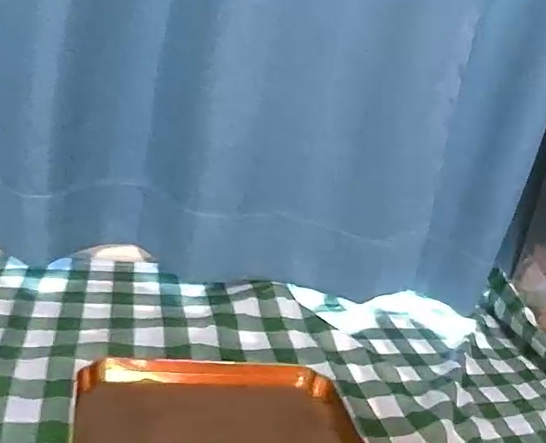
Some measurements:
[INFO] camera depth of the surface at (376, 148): 0.573 meters.
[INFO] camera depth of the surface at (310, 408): 0.451 meters.
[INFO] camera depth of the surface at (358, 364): 0.537 meters.
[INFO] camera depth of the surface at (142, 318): 0.534 meters.
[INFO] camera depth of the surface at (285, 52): 0.523 meters.
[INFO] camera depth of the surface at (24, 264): 0.598 meters.
